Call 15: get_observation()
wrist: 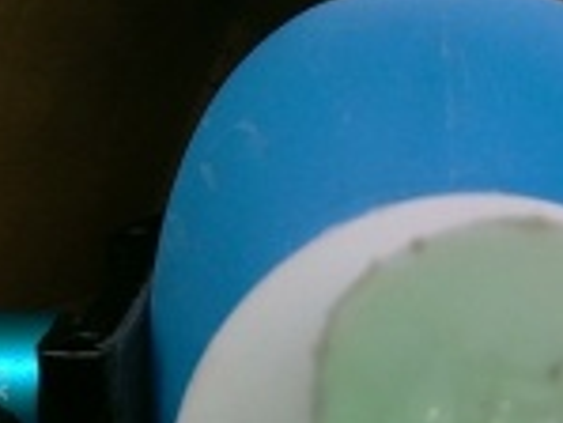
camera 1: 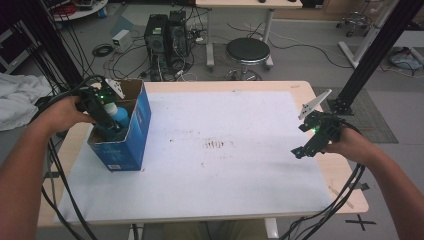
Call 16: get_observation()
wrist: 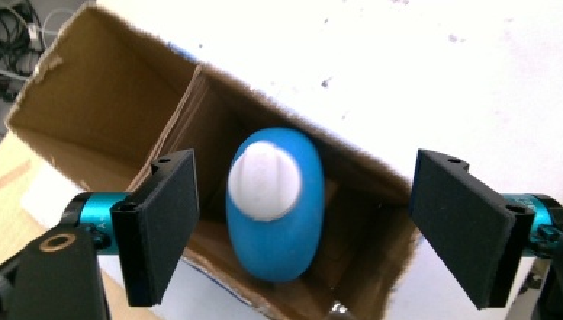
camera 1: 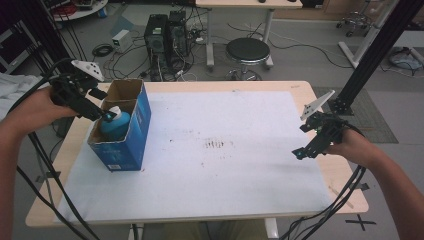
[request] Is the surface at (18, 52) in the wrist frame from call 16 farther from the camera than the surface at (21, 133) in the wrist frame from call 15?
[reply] yes
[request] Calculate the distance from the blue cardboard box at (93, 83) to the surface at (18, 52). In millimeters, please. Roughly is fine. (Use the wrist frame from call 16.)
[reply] 1389mm
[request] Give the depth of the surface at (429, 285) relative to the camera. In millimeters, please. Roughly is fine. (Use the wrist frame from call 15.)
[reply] 61mm
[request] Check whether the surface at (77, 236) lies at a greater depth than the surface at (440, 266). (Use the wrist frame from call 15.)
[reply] yes
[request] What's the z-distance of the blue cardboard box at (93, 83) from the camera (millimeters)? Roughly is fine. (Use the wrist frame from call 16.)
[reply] 245mm
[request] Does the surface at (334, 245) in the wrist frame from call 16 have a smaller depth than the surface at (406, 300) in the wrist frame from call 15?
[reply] no
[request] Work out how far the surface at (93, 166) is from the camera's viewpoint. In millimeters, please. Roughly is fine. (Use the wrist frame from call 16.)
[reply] 227mm
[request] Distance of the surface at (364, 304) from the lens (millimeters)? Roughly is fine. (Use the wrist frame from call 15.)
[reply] 61mm
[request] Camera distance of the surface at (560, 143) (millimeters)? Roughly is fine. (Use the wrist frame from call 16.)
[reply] 309mm
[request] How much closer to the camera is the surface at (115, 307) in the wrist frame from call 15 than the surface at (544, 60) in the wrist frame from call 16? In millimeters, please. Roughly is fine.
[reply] 232mm
